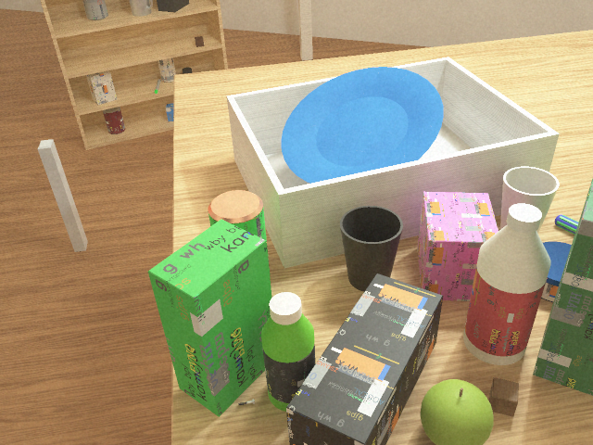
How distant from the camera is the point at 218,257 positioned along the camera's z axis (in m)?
0.54

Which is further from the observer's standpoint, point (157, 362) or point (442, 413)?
point (157, 362)

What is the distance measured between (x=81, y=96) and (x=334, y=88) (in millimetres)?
1835

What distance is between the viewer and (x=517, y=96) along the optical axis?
1.15m

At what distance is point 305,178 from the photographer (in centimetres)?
83.3

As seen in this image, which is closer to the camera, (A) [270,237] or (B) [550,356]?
(B) [550,356]

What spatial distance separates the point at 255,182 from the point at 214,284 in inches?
14.08

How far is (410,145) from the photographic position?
814mm

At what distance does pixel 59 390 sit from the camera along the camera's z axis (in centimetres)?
146.4

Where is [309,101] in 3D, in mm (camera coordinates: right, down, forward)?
(20, -194, 932)

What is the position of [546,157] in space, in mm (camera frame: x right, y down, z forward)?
(349, -91, 811)

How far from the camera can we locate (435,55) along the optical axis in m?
1.34

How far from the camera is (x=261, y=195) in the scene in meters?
0.82

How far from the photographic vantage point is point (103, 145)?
8.063ft

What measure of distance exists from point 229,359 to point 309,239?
234 mm

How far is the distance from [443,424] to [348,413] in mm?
91

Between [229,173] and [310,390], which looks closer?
[310,390]
